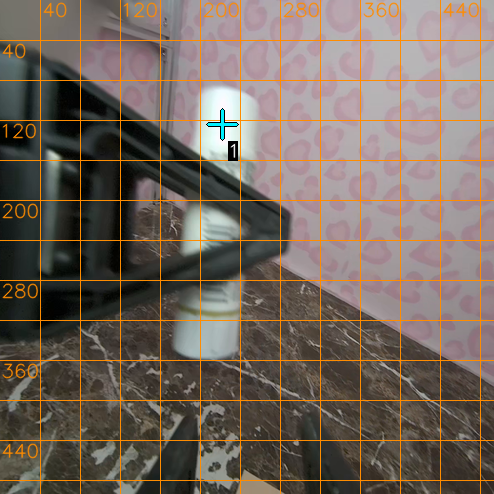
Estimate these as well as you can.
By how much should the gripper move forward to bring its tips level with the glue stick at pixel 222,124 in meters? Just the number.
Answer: 0.043
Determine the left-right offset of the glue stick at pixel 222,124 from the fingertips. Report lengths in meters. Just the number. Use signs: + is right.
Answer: -0.008
